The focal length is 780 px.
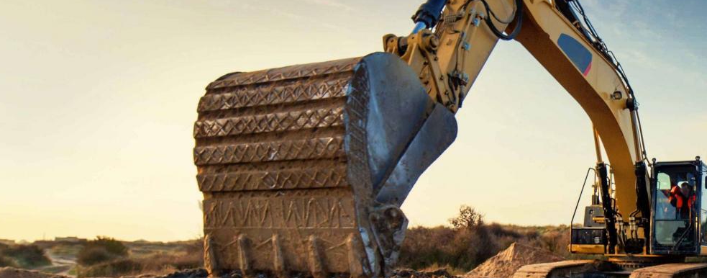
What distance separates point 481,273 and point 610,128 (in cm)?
599

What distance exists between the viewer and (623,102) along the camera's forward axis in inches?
397

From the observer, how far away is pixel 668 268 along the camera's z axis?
361 inches

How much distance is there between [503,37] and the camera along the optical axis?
7529 millimetres

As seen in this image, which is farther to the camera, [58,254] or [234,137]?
[58,254]

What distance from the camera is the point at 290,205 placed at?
17.9ft

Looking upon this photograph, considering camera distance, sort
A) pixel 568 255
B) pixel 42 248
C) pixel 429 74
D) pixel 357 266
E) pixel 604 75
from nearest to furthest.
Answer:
pixel 357 266
pixel 429 74
pixel 604 75
pixel 568 255
pixel 42 248

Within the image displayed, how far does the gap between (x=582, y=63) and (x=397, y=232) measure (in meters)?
4.81

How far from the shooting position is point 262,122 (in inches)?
220

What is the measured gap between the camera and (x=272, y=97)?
5.66 metres

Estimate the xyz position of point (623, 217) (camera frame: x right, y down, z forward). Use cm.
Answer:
(361, 105, 1038)

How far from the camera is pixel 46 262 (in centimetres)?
2297

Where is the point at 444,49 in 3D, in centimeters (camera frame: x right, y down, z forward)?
(79, -77, 672)

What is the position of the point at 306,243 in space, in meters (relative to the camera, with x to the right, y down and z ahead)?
(-0.33, 0.72, 5.42)

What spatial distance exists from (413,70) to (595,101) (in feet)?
15.3

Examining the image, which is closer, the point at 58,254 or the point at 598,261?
the point at 598,261

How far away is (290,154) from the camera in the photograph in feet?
17.7

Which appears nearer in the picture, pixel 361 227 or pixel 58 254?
pixel 361 227

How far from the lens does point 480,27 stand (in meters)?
7.17

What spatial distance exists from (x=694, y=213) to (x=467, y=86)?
4501mm

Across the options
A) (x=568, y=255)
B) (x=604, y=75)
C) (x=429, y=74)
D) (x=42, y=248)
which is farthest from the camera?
(x=42, y=248)

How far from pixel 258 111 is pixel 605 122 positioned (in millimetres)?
5789

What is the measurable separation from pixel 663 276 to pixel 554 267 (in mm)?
1547
